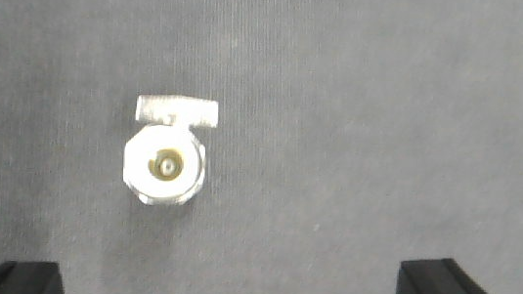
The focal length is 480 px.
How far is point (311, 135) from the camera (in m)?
0.325
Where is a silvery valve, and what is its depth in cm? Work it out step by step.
Pixel: (164, 155)
Endpoints: (129, 140), (205, 158)
Apparent span = √((205 - 129)² + (158 - 140)²) = 78 px
Real span ≈ 3.9 cm
Distance = focal length · real span / apparent span = 480 · 3.9 / 78 = 24.0 cm
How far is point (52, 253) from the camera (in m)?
0.309
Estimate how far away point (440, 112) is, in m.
0.333
